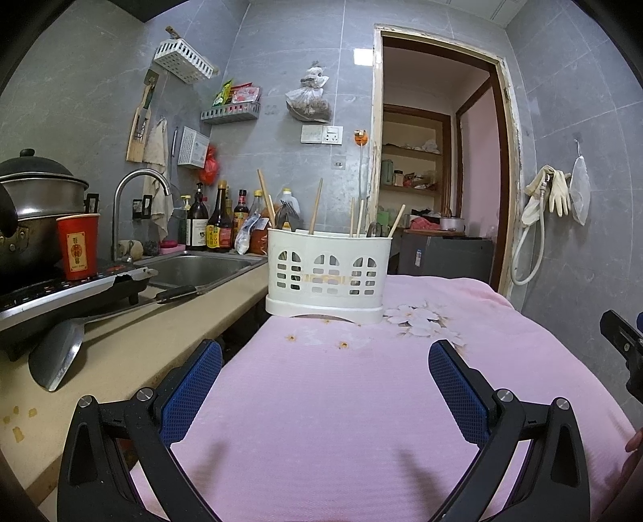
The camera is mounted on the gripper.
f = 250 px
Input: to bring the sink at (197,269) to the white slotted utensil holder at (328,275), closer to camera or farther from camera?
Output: closer
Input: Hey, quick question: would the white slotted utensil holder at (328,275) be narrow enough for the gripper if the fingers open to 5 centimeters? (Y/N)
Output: N
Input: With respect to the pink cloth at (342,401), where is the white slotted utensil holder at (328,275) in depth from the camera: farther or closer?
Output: farther
